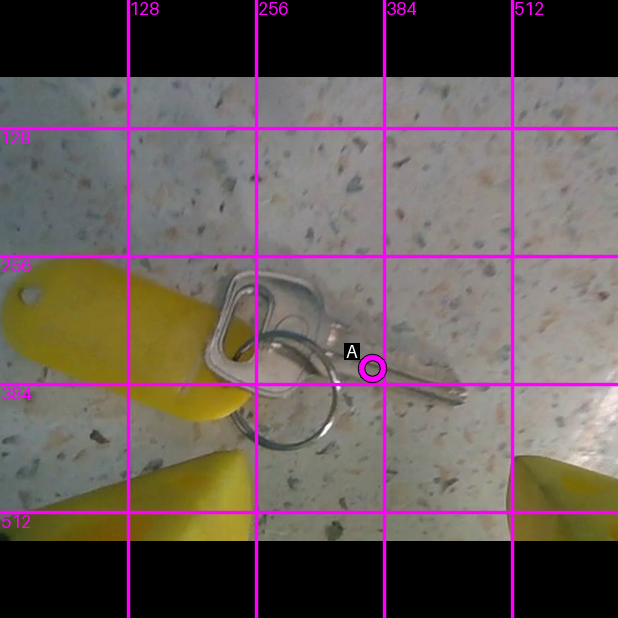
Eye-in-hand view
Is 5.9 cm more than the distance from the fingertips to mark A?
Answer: Yes
